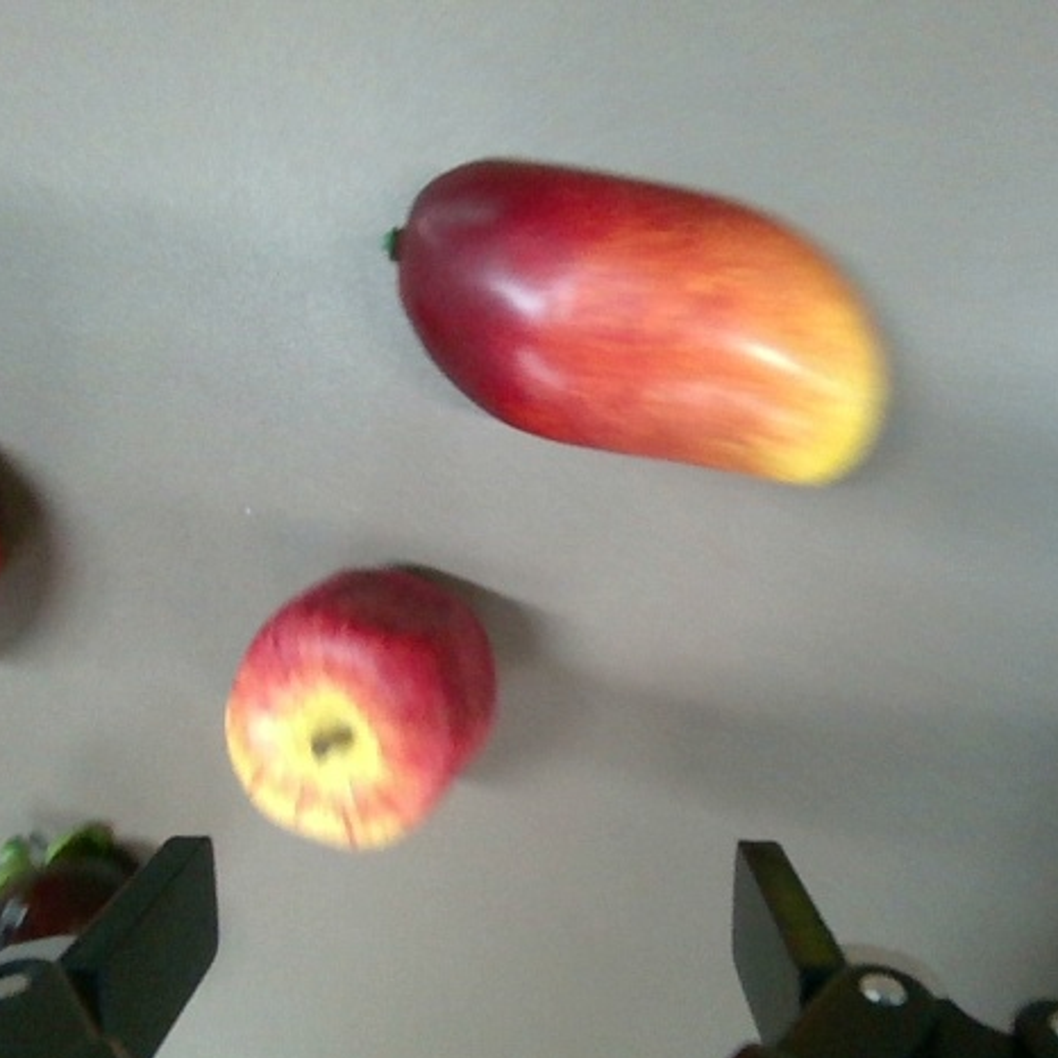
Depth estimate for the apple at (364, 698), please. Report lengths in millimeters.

216 mm.

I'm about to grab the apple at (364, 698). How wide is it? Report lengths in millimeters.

62 mm.

